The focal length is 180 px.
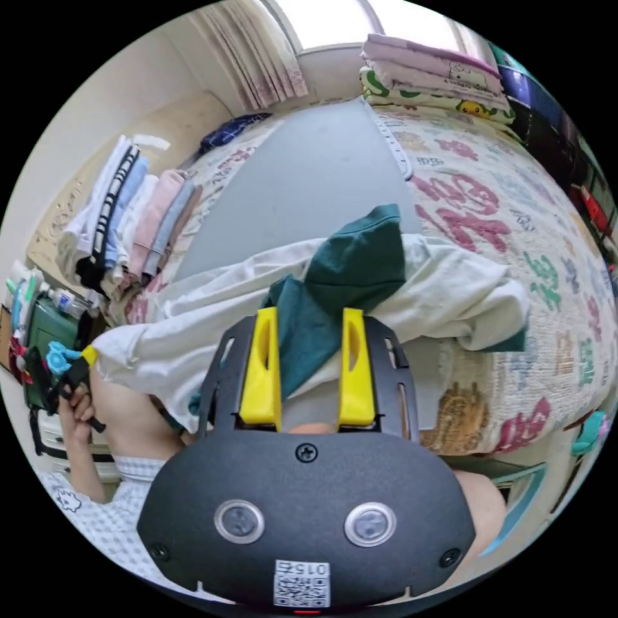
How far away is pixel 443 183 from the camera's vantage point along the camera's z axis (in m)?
0.23

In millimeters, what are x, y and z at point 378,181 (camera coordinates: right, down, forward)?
(120, -223, 245)

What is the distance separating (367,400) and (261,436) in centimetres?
4.0

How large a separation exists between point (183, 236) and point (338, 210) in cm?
42.1

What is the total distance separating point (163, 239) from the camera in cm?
37.2

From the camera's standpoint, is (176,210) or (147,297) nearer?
(147,297)

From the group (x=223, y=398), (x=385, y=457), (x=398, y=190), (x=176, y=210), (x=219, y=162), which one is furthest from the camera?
(x=219, y=162)

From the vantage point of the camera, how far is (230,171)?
0.49m

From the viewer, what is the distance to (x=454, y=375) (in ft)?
0.46

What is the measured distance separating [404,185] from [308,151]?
0.882 feet

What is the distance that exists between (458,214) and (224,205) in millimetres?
457

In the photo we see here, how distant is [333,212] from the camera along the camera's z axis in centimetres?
24.0

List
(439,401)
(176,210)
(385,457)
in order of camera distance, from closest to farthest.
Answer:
(385,457)
(439,401)
(176,210)

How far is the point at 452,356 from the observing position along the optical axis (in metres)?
0.14

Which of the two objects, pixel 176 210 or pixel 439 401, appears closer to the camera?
pixel 439 401

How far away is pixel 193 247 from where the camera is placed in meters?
0.31

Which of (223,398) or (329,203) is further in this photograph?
(329,203)

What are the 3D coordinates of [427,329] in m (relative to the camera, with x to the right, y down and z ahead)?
(0.111, 0.014, 0.145)

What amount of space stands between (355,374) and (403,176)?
36.6 centimetres

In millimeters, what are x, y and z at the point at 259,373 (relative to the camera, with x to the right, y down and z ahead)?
(-20, 25, 74)

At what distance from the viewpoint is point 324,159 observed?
1.004 feet

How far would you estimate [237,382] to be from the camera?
6.9 centimetres

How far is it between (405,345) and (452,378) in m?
0.06
